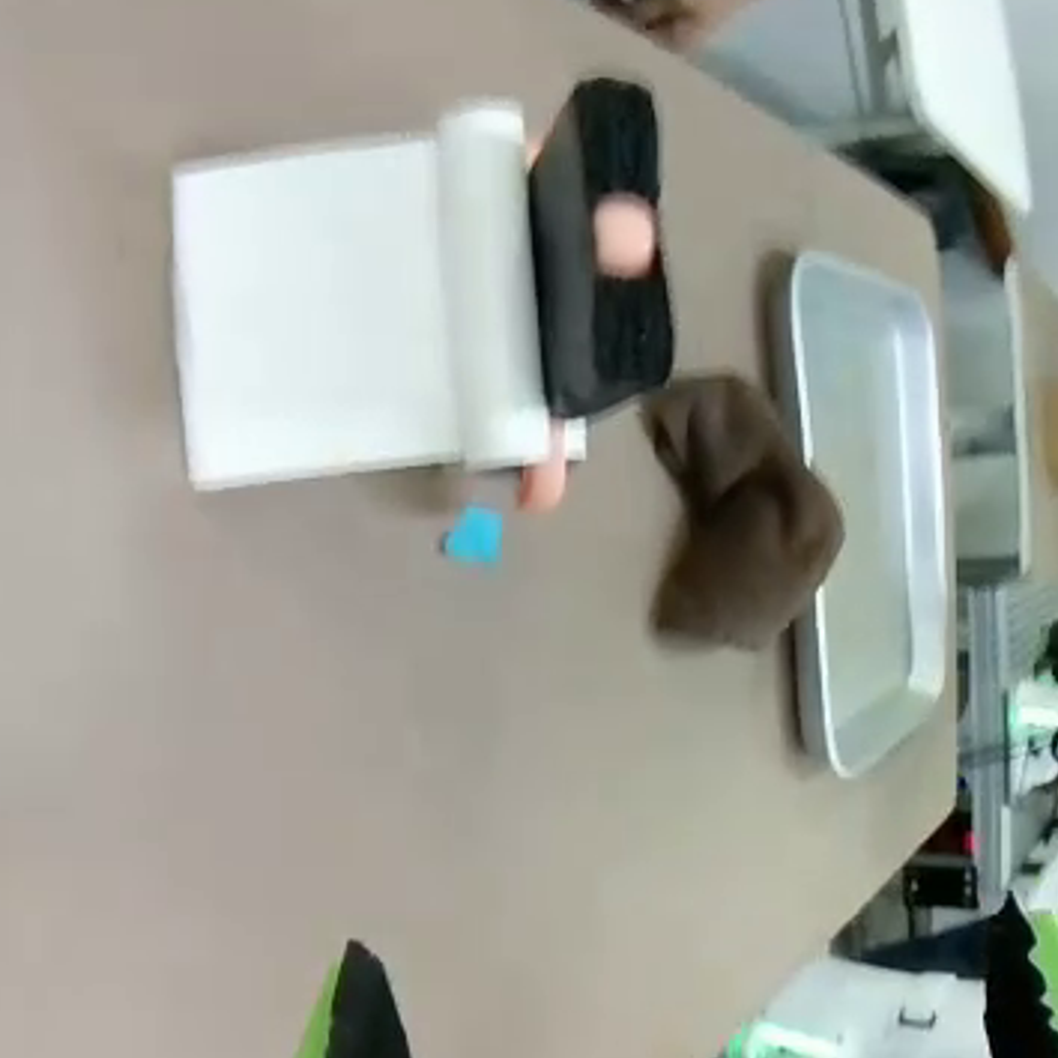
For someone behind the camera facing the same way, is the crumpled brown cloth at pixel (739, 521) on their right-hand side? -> Yes
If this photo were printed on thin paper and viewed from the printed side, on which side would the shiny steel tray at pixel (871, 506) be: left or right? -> Right
